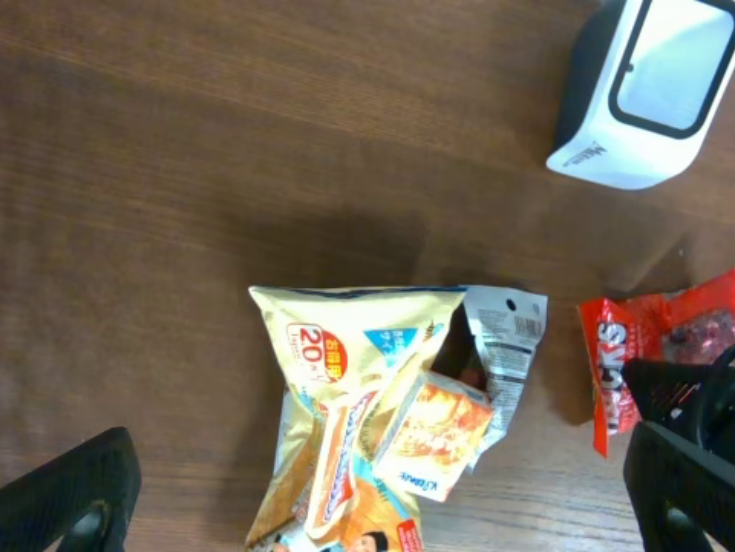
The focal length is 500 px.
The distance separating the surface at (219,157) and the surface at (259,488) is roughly 22.6cm.
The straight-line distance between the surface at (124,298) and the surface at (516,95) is 31.3cm.
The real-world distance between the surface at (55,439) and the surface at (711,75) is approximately 48.3cm.
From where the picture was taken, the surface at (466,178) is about 36.6cm away.
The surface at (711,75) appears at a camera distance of 31.3cm.
